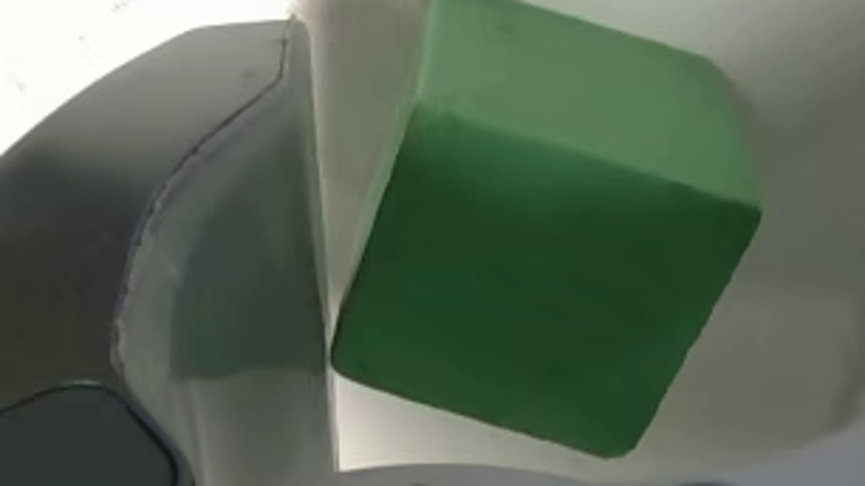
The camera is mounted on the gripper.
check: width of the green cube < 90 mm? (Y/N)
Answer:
Y
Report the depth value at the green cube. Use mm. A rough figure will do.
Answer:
That's 120 mm.
